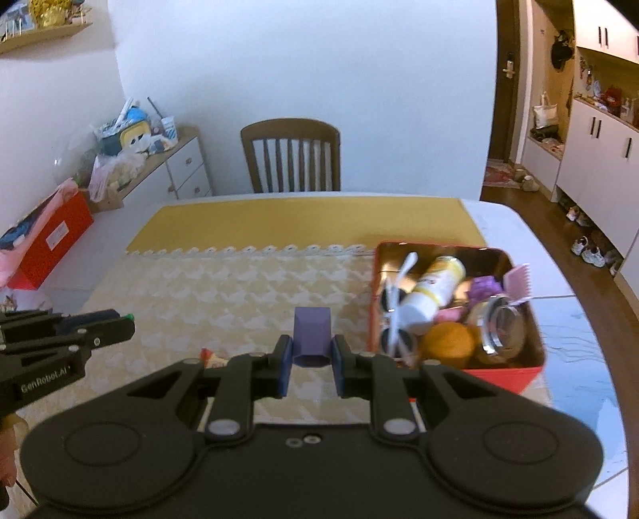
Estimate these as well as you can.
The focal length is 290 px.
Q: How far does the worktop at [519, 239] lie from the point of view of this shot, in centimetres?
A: That's 45.0 cm.
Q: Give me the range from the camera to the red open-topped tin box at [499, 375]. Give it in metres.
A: Maybe 0.218 m.
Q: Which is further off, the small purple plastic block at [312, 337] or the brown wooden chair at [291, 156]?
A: Probably the brown wooden chair.
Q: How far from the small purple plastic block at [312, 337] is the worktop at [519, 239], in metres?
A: Best guess: 0.502 m.
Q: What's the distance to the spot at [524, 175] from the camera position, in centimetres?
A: It's about 213.8 cm away.
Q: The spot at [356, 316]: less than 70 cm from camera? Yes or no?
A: yes
